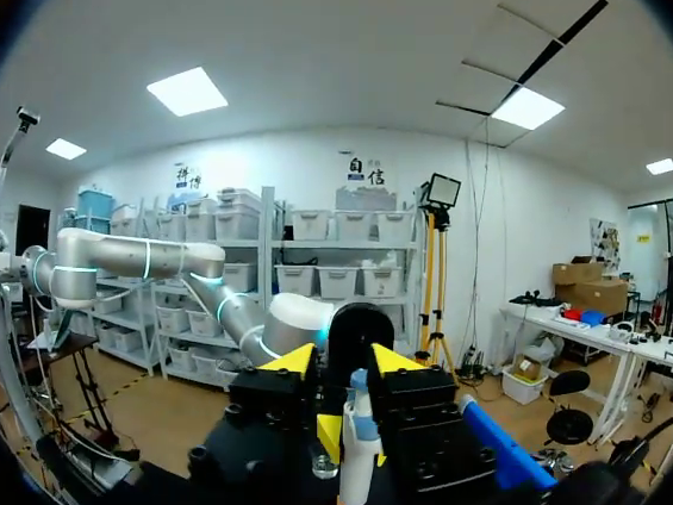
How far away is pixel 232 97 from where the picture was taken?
1.767m

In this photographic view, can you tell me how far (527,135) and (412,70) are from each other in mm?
1668

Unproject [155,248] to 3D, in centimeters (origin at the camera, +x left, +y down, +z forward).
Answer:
(44.7, -1.2, 50.3)

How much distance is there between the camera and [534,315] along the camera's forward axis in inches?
63.55

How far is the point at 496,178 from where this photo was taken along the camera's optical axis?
241.1cm

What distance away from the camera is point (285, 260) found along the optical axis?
2.295 meters

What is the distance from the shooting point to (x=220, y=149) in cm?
245.3

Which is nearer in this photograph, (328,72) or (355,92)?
(328,72)

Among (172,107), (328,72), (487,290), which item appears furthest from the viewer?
(487,290)

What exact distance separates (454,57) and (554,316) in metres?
2.131

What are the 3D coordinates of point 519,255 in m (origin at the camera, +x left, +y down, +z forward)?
(-2.144, 0.027, 2.375)

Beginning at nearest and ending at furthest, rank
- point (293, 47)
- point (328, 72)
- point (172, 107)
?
point (293, 47)
point (328, 72)
point (172, 107)

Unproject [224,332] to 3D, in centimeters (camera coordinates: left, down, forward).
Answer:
(98.3, 69.7, 196.4)

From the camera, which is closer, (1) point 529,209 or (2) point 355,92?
(2) point 355,92

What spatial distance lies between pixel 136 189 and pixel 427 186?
3388mm

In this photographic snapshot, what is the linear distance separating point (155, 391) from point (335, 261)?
215.2 cm

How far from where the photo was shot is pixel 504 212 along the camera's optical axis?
2394 mm

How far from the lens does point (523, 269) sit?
2370 mm

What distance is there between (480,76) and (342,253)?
195.3 cm

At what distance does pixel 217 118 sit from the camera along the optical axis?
208.0cm

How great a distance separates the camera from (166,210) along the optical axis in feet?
7.776

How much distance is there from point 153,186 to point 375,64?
2805 mm

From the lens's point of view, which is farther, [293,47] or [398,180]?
[398,180]
